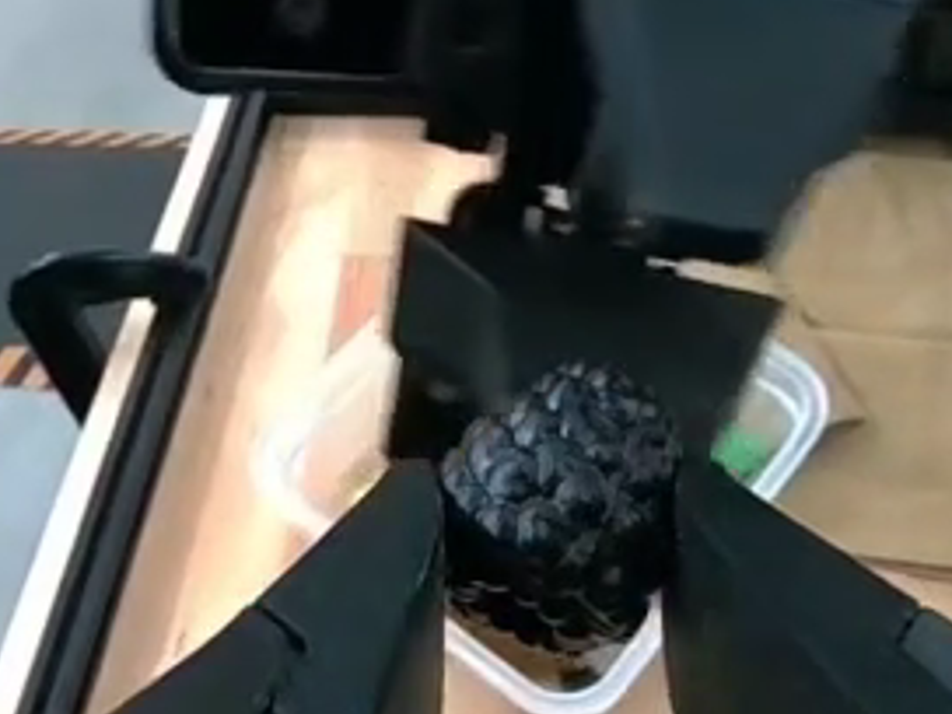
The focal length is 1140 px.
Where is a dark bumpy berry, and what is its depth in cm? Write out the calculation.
Pixel: (558, 498)
Endpoints: (495, 630), (628, 380)
Apparent span = sqrt((628 - 495)**2 + (630 - 380)**2) = 283 px
Physical span ~ 2.7 cm
Depth = focal length * physical span / apparent span = 1140 * 2.7 / 283 = 10.9 cm
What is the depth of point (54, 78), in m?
2.071
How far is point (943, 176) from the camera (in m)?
0.567
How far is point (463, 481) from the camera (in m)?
0.105
